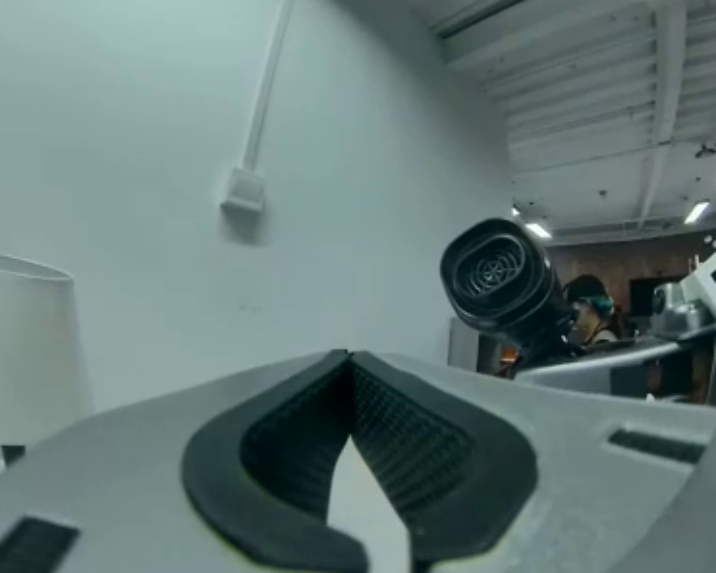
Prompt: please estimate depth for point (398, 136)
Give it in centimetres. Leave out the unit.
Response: 102.8

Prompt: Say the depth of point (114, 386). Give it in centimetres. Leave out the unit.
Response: 47.8

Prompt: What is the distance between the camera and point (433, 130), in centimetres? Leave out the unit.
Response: 120.9

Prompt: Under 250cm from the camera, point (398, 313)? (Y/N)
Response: Y.

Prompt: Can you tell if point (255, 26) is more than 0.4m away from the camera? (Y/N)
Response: Y.

